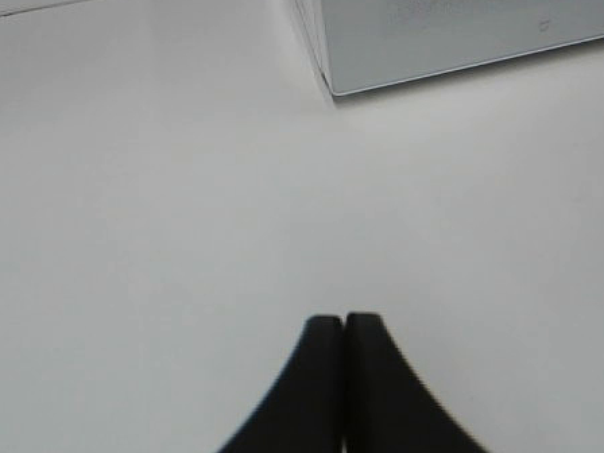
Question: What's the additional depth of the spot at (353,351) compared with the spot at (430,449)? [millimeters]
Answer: 26 millimeters, approximately.

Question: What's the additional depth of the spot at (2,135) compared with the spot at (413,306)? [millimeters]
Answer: 162 millimeters, approximately.

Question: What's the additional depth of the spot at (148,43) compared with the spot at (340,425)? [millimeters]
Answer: 541 millimeters, approximately.

